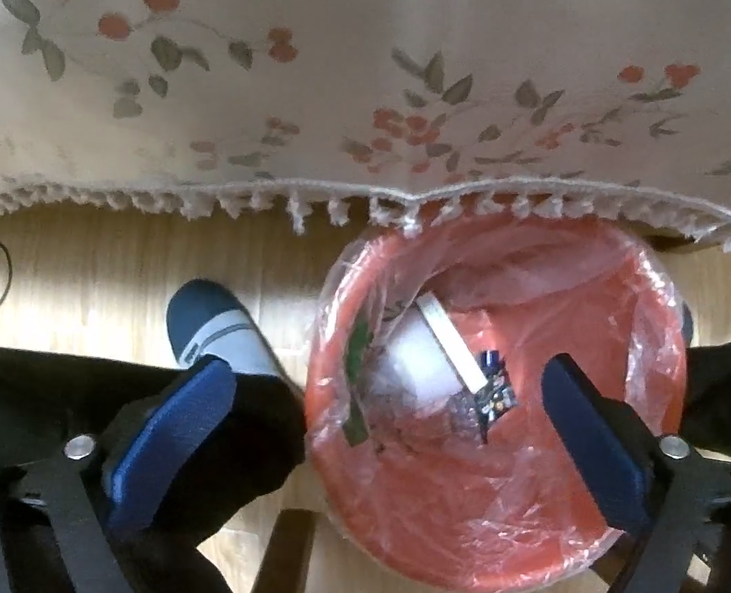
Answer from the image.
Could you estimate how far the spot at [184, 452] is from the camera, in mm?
89 millimetres
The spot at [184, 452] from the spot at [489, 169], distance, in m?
0.179 metres
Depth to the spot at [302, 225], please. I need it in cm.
24.1 centimetres
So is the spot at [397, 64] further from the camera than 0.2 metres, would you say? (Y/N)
N
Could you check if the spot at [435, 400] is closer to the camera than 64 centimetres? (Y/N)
Y
